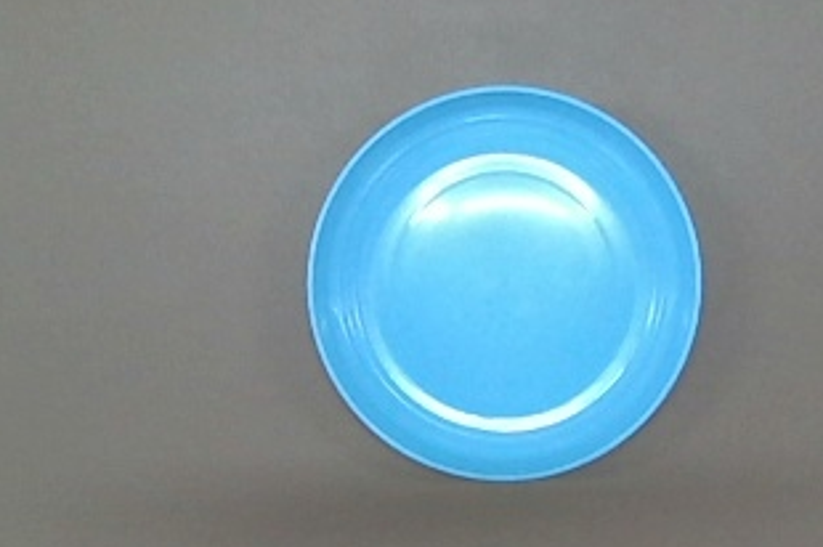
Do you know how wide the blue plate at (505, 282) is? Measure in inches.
I'd put it at 7.8 in.

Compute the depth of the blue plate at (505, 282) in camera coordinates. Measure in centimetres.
53.5 cm or so.

